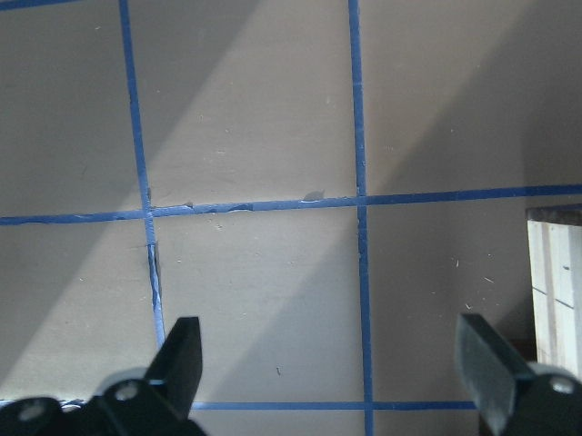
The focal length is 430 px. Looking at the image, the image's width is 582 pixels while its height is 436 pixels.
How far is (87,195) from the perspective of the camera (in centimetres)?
48.3

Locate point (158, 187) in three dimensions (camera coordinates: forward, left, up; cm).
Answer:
(47.2, 15.5, 3.2)

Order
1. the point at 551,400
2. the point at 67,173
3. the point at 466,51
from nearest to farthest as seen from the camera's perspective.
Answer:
the point at 551,400 → the point at 466,51 → the point at 67,173

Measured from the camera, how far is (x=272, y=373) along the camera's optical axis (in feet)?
1.61

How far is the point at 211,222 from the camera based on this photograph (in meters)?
0.47

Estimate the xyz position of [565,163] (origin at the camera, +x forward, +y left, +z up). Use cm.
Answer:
(42.0, -26.4, 5.2)

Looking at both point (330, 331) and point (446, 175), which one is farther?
point (330, 331)

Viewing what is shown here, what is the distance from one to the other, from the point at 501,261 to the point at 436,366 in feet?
0.44

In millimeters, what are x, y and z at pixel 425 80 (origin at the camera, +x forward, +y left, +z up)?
(424, -126, 136)

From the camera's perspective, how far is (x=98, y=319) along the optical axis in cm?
50.5

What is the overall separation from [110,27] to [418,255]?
408 mm

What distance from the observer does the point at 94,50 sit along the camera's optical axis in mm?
458

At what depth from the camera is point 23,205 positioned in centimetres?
49.4

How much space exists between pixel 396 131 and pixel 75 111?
1.146 feet

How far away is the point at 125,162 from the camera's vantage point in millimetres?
472

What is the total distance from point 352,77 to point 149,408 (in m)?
0.40

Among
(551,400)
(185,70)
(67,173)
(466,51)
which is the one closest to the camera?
(551,400)

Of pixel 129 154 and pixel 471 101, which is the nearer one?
pixel 471 101

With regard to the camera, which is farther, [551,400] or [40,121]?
[40,121]

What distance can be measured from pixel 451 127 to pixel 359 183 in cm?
10.7

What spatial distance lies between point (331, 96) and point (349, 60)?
4.0 centimetres

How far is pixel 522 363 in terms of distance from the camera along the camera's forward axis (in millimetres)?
105

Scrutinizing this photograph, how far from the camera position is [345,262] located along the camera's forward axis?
1.510ft
